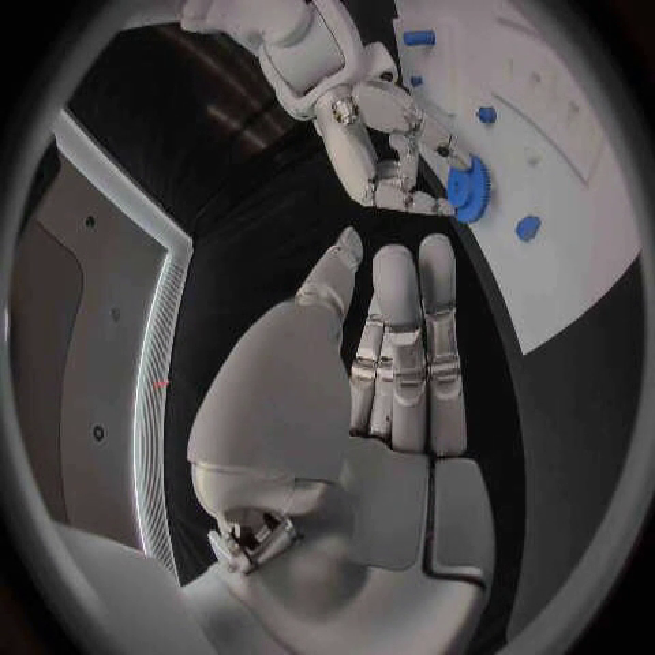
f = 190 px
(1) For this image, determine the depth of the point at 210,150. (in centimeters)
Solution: 89.4 cm.
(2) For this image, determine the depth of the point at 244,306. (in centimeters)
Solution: 89.9 cm.
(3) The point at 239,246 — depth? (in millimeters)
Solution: 1074 mm.
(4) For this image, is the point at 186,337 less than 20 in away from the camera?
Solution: No.
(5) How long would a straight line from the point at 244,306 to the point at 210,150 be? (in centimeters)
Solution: 98.1 cm.
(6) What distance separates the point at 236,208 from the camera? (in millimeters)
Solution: 1253 mm.
